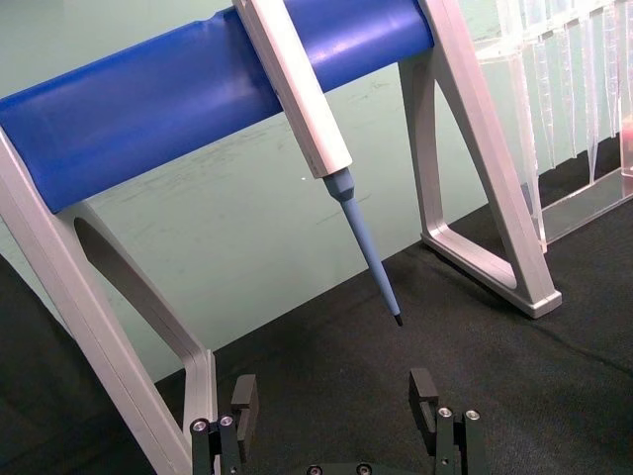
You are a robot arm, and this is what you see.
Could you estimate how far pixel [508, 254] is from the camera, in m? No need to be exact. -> Approximately 0.29 meters.
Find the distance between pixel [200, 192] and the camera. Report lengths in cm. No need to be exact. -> 64 centimeters from the camera.
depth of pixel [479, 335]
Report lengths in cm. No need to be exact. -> Somewhere near 30 centimeters.
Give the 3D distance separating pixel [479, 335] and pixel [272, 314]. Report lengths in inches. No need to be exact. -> Estimated: 20 inches.
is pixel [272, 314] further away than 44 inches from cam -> no
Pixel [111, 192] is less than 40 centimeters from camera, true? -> no
